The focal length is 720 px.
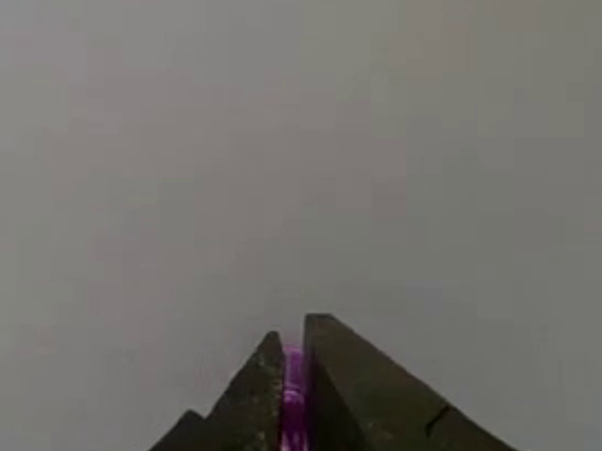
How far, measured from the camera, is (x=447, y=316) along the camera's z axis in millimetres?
122

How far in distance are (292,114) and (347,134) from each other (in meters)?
0.010

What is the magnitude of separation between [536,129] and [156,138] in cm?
6.5

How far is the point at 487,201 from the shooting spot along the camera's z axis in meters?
0.126

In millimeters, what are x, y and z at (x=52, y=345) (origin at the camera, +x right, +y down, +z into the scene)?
(-42, 20, 117)

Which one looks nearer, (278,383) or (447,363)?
(278,383)

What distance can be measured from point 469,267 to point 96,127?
0.225 feet

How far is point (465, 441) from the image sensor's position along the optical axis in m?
0.070

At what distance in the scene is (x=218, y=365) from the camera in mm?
118

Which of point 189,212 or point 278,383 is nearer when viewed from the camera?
point 278,383

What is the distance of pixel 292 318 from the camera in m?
0.121

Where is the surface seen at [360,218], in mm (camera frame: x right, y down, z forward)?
(10, -1, 125)

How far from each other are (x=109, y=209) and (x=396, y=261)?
5.0 cm

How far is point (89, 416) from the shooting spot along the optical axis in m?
0.115

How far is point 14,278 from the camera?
11.9 cm

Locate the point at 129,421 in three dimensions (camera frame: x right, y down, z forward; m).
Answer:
(-0.028, 0.032, 0.116)

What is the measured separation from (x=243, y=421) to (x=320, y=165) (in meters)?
0.063

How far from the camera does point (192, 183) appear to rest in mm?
124

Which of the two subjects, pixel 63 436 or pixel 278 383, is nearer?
pixel 278 383

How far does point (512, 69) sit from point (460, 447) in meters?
0.082

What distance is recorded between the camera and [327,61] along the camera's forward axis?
130 millimetres
